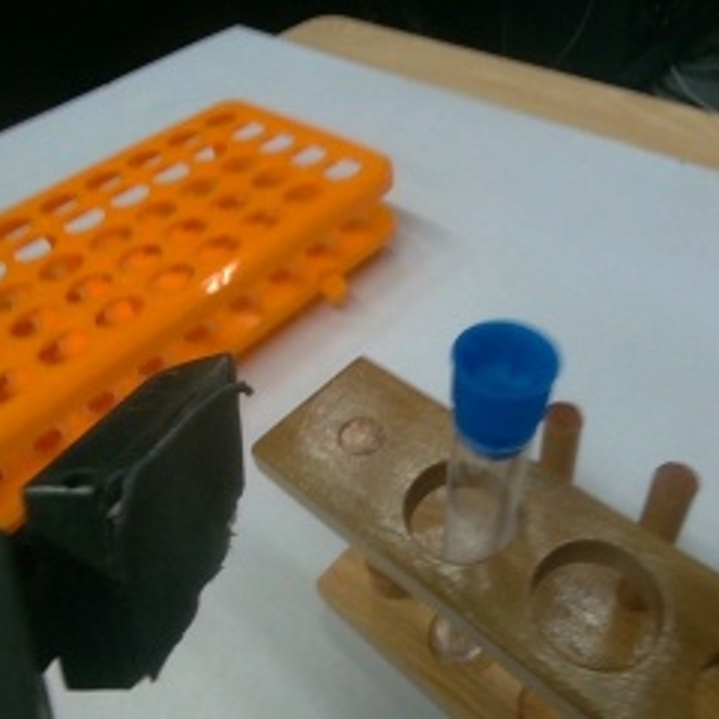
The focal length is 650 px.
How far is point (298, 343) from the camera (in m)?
0.283
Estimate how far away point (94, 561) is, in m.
0.061
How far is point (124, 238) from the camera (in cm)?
27.2
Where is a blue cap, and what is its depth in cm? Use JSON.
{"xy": [504, 358], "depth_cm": 10.1}
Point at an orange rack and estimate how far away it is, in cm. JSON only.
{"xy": [145, 271], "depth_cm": 24.8}
